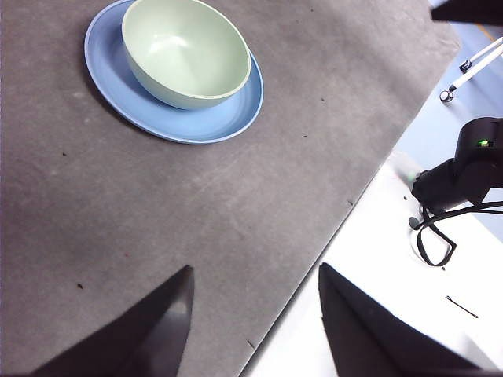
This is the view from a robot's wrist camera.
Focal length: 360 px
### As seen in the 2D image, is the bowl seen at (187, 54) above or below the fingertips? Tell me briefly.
In the 2D image, the bowl seen at (187, 54) is above the fingertips.

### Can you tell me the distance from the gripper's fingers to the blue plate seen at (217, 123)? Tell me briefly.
12.5 in from the fingertips.

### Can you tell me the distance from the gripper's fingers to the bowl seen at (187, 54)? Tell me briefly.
15.2 in from the fingertips.

